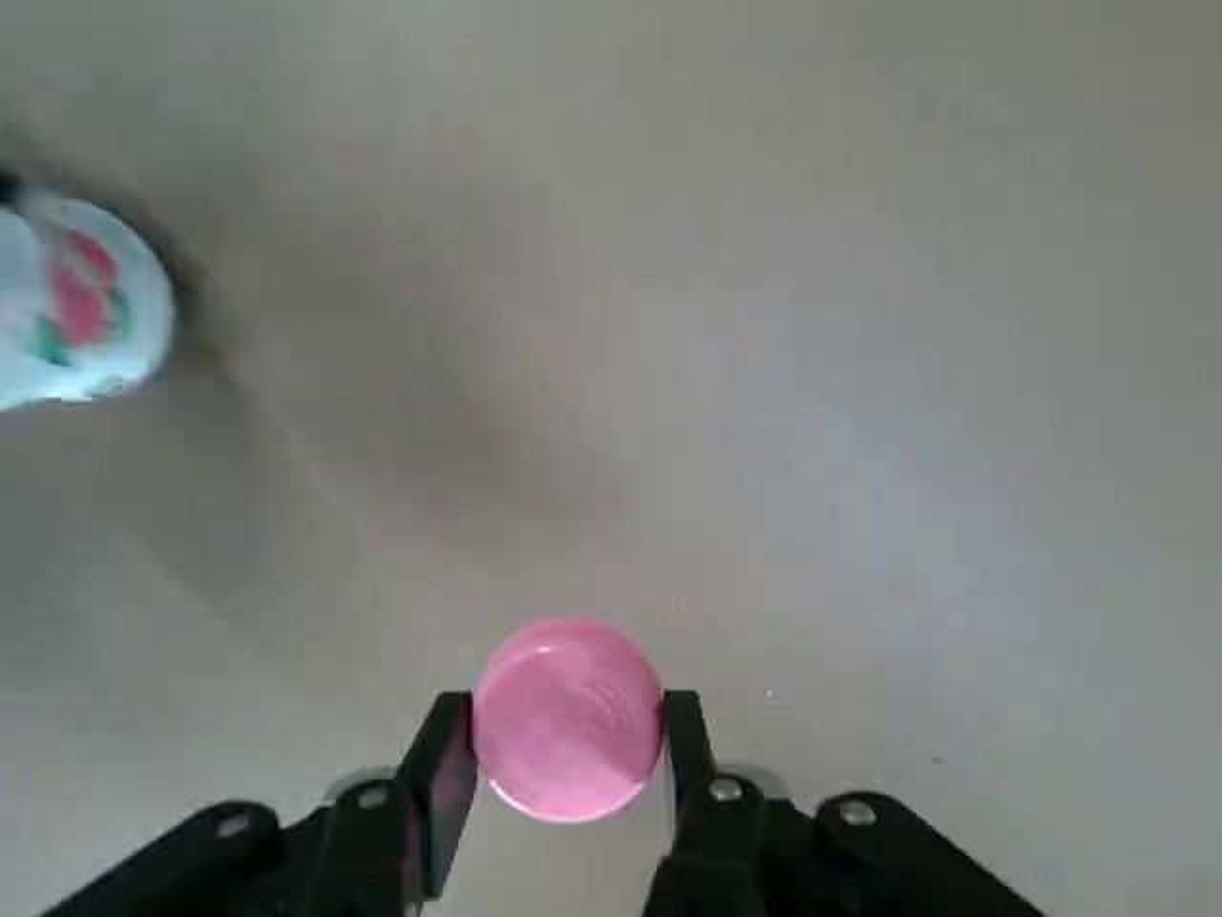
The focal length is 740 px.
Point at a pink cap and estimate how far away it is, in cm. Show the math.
Pixel: (569, 692)
Edges: (568, 619), (568, 822)
Span in pixels = 822 - 619 = 203 px
Real span ≈ 3.9 cm
Depth = focal length · real span / span in pixels = 740 · 3.9 / 203 = 14.2 cm
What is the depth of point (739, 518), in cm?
27.5
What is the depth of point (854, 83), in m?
0.248
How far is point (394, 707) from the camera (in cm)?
28.8
